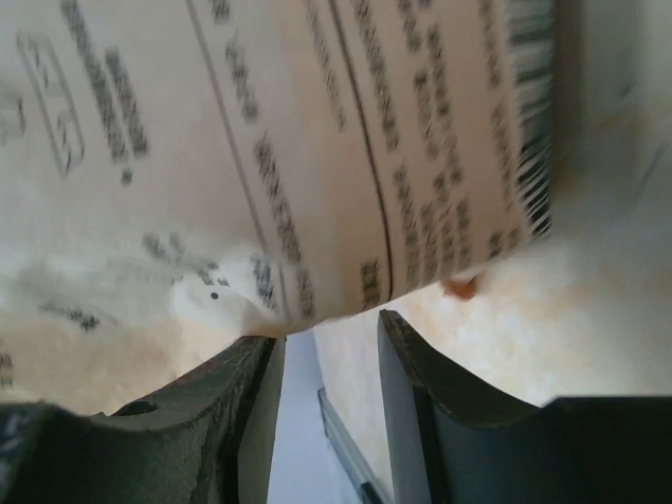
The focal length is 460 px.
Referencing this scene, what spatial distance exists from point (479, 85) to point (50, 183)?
0.099 meters

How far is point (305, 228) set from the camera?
105mm

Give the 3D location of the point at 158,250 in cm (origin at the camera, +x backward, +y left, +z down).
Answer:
(-10.9, 4.2, 0.0)

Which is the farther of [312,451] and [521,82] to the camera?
[312,451]

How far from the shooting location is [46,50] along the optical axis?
9.4 centimetres

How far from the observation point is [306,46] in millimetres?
91

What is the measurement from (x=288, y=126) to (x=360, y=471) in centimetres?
50.6

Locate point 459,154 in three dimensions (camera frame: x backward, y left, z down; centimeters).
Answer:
(-10.7, -2.9, -2.3)

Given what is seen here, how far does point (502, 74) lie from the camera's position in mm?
102

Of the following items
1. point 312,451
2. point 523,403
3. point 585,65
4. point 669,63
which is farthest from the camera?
point 312,451

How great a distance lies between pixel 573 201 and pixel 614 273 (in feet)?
0.076

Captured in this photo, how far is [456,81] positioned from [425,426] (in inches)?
2.84

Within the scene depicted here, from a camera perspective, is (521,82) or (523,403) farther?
(521,82)

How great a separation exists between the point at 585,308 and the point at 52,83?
0.148 meters

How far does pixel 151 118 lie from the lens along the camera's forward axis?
9.7cm

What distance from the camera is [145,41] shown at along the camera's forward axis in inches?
3.61

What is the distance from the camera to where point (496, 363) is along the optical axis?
0.187m

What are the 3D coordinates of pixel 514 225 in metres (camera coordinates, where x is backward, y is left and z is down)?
(-0.123, -0.049, -0.007)

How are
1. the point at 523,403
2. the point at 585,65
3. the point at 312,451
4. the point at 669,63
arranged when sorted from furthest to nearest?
the point at 312,451 > the point at 585,65 > the point at 669,63 > the point at 523,403

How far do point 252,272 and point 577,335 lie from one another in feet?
0.331

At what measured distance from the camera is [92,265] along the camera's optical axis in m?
0.111

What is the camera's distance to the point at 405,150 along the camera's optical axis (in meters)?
0.102

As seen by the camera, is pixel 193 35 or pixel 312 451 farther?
pixel 312 451
